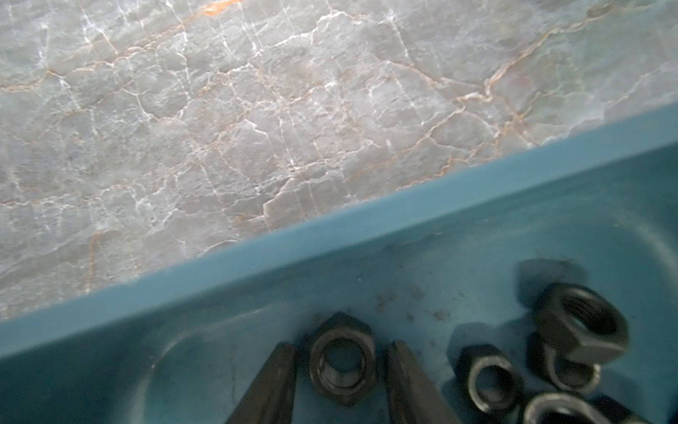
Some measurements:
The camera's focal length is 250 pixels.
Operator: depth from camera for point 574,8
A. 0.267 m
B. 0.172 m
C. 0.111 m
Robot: C. 0.111 m
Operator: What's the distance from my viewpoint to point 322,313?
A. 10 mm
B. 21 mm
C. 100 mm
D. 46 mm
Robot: C. 100 mm
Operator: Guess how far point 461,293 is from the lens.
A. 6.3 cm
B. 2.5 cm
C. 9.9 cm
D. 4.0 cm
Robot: C. 9.9 cm
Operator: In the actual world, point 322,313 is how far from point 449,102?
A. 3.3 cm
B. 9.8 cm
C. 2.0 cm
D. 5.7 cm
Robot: B. 9.8 cm
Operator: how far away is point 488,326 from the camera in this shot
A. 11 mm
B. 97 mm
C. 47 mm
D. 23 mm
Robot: B. 97 mm
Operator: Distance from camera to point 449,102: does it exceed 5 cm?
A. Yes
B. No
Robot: A. Yes
